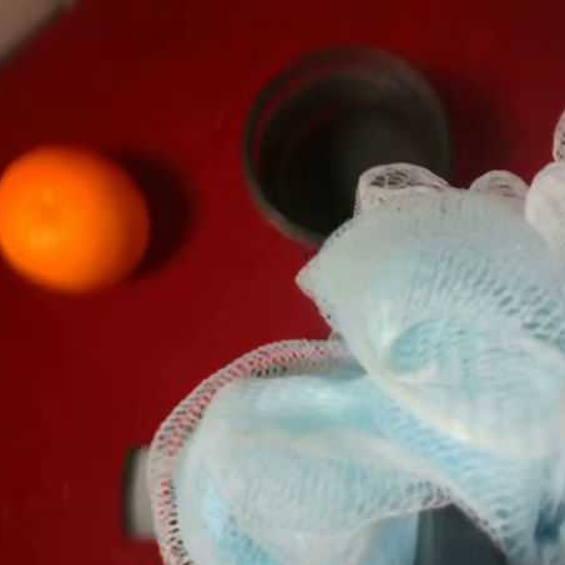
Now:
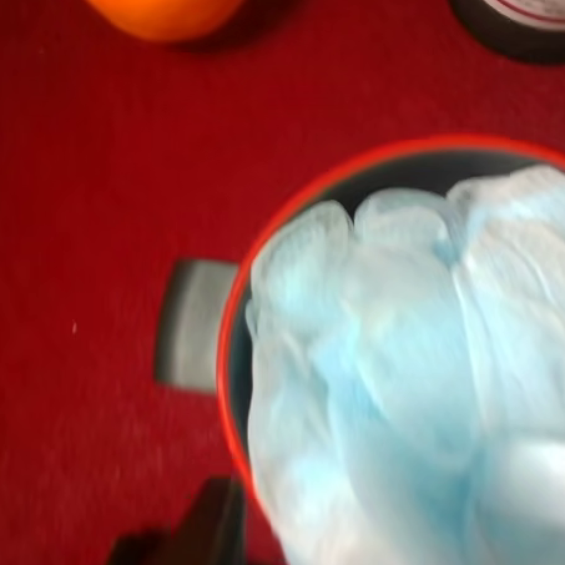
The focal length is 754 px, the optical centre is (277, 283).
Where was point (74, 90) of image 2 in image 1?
[43, 345]
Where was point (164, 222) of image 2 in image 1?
[123, 434]
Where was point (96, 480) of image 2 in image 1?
out of view
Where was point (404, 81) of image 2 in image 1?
[277, 305]
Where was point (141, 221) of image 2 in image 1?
[107, 435]
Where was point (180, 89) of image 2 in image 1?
[119, 333]
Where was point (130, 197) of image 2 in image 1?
[96, 419]
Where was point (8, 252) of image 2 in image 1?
[15, 473]
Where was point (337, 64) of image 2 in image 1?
[227, 299]
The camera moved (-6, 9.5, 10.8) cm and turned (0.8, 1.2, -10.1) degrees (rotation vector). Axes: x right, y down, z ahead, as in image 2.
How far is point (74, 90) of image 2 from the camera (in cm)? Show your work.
Match in image 1: (43, 345)
Lens distortion: small
Corrected for the turn = (43, 345) rotated by (-0.8, -1.2, 10.1) degrees = (17, 312)
Parallax in y = 312 − 90 = 222 px
Pixels from centre = 312 − 283 = 29 px
Depth = (focal length × move down − pixels from centre × move ahead) ÷ parallax = (754 × 9.5 − 29 × 10.8) ÷ 222 = (7163 − 313.2) ÷ 222 = 6849.8 ÷ 222 = 30.9 cm
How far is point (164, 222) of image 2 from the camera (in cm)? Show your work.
Match in image 1: (123, 434)
Lens distortion: small
Corrected for the turn = (123, 434) rotated by (-0.8, -1.2, 10.1) degrees = (81, 415)
Parallax in y = 415 − 222 = 193 px
Pixels from centre = 415 − 283 = 132 px
Depth = (focal length × move down − pixels from centre × move ahead) ÷ parallax = (754 × 9.5 − 132 × 10.8) ÷ 193 = (7163 − 1425.6) ÷ 193 = 5737.4 ÷ 193 = 29.7 cm
